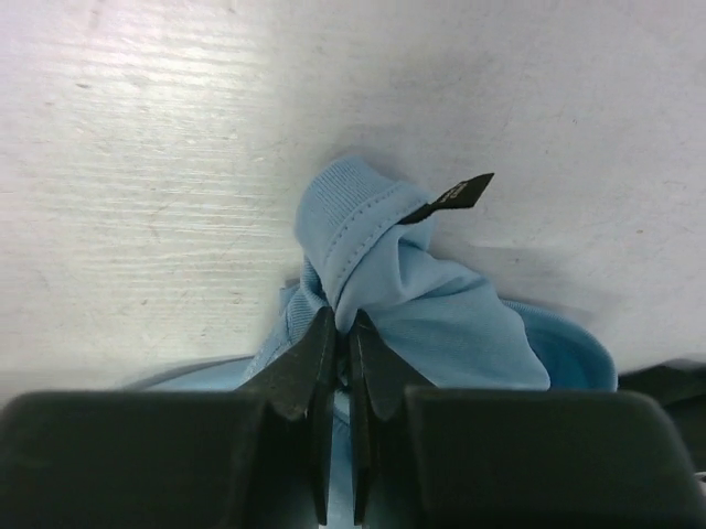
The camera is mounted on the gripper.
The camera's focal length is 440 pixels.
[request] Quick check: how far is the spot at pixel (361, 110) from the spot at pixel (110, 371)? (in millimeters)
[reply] 178 millimeters
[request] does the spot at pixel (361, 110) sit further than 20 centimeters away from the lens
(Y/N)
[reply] N
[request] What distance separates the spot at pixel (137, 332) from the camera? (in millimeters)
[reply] 191 millimeters
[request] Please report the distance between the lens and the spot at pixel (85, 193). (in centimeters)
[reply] 13.9 centimeters
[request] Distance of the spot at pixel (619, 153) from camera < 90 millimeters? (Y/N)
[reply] N
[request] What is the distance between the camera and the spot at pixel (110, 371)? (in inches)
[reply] 8.3 inches
